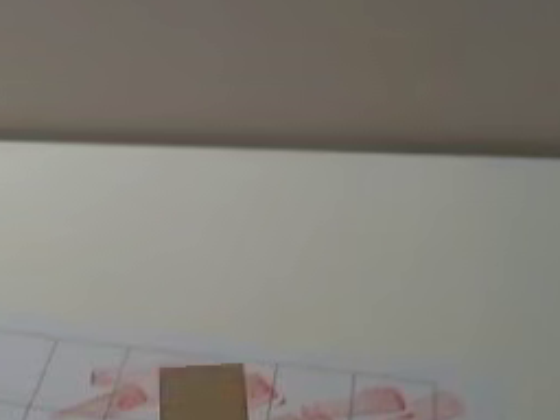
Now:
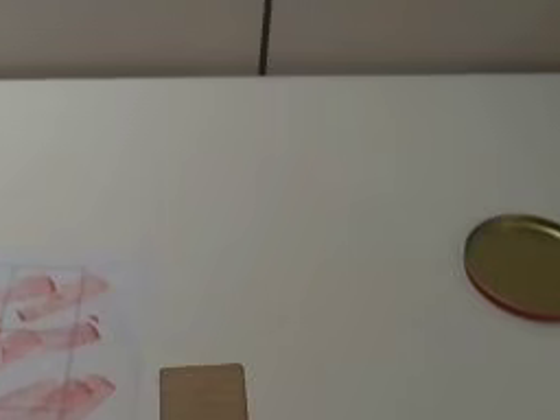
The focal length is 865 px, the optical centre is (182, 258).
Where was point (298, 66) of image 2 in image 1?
out of view
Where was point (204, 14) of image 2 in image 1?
[549, 89]
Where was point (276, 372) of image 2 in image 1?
out of view
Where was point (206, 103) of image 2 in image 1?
[548, 191]
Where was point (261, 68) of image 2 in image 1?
out of view
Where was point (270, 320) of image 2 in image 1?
out of view
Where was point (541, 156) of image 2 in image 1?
out of view
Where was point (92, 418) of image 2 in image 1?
out of view
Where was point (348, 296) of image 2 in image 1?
out of view
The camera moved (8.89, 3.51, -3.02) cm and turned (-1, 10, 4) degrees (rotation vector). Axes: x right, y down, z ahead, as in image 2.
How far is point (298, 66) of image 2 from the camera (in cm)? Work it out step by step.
In image 1: out of view, so can't triangulate
Estimated depth ≈ 51.8 cm
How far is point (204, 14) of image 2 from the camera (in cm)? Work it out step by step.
In image 1: (549, 89)
Lens distortion: small
Without the rotation = (549, 89) rotated by (1, -10, -4) degrees = (370, 64)
Parallax in x = 370 - 204 = 166 px
Pixels from centre = 370 - 182 = 188 px
Depth = (focal length * move right - pixels from centre * move ahead) / parallax = (865 * 8.89 - 188 * (-3.02)) / 166 = (7689.85 - (-567.76)) / 166 = 8257.61 / 166 = 49.7 cm
